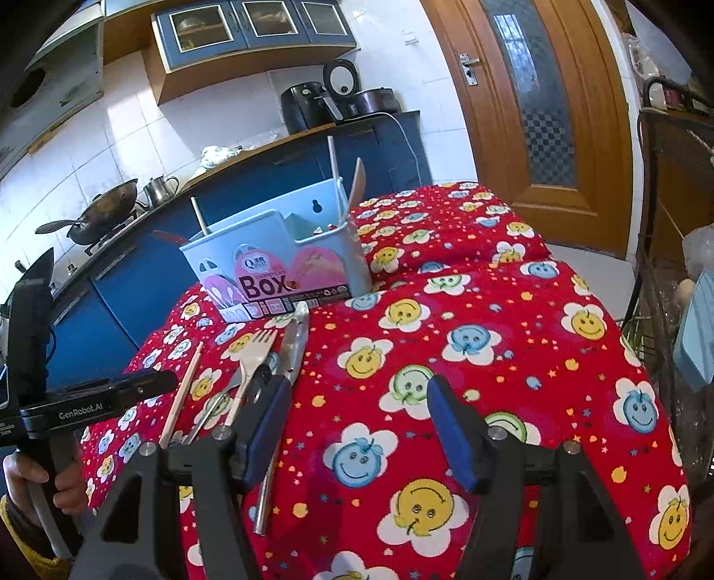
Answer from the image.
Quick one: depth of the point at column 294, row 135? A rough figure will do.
It's 78 centimeters away.
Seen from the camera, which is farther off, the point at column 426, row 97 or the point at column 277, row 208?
Farther: the point at column 426, row 97
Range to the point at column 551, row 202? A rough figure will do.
About 104 centimeters.
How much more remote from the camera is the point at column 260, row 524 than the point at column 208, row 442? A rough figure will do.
I'd say 3 centimeters.
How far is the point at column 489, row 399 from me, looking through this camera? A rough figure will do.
The camera is 13 centimeters from the point at column 489, row 399.
